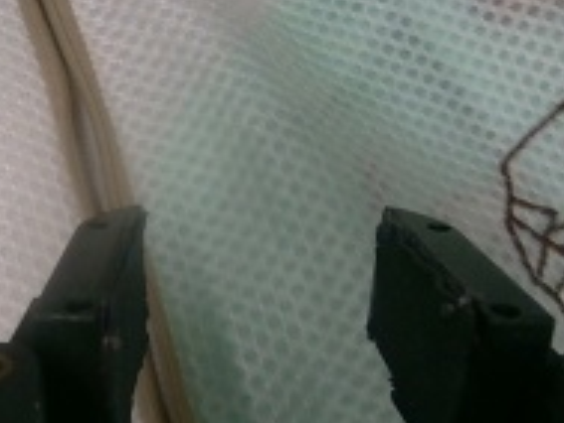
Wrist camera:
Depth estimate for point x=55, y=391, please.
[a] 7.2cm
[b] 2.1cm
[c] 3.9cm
[a]
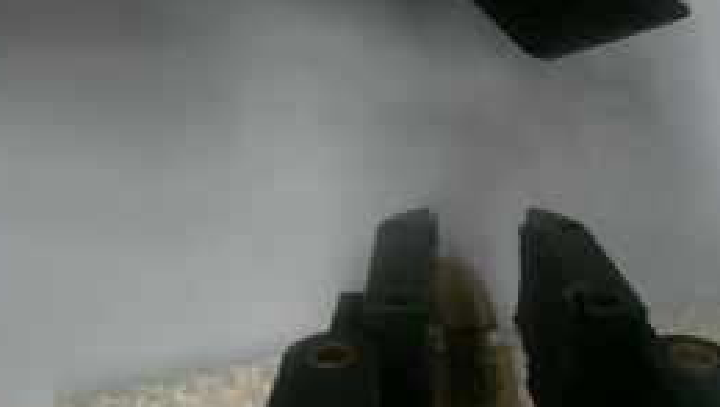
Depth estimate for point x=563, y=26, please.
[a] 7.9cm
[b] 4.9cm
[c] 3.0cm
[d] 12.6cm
[d]
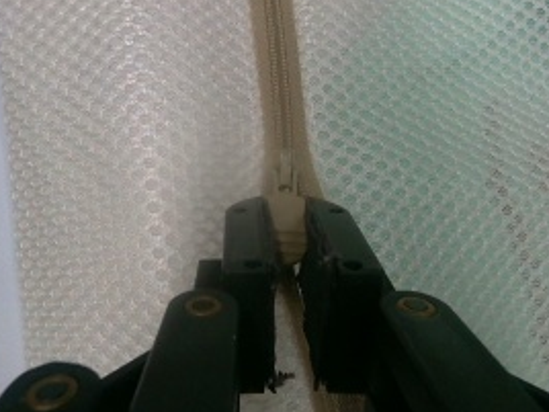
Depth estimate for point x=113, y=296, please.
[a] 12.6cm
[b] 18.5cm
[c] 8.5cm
[a]
